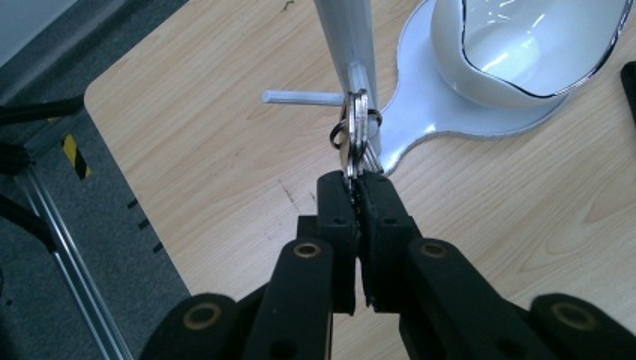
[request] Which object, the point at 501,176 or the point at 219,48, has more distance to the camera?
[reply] point at 219,48
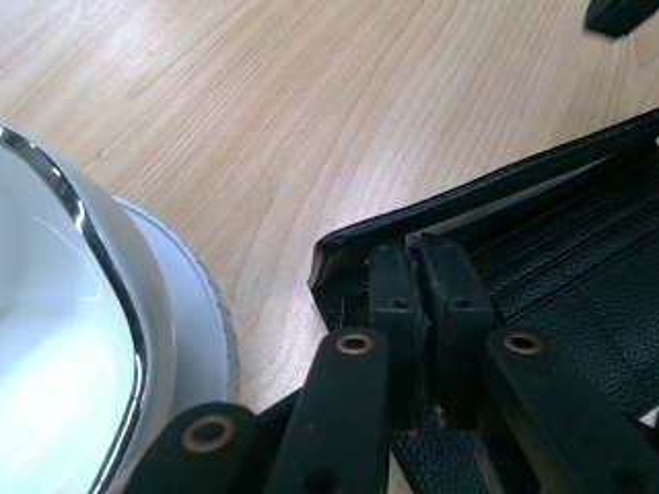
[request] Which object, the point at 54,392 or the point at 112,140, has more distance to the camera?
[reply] point at 112,140
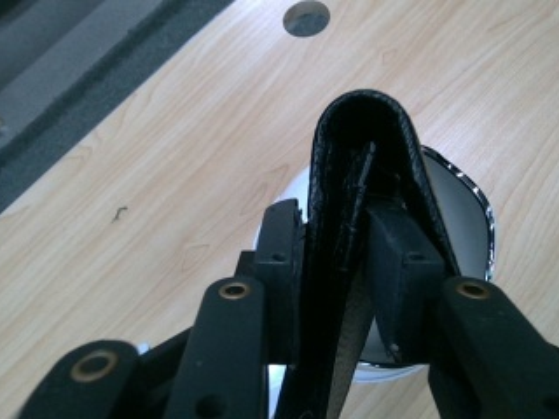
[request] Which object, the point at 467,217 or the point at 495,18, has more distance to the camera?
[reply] point at 495,18
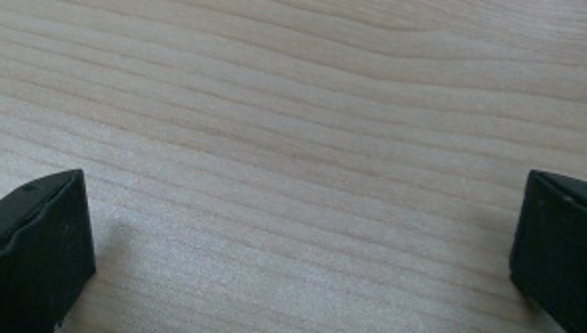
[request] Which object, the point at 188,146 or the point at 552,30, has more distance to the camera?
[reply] point at 552,30
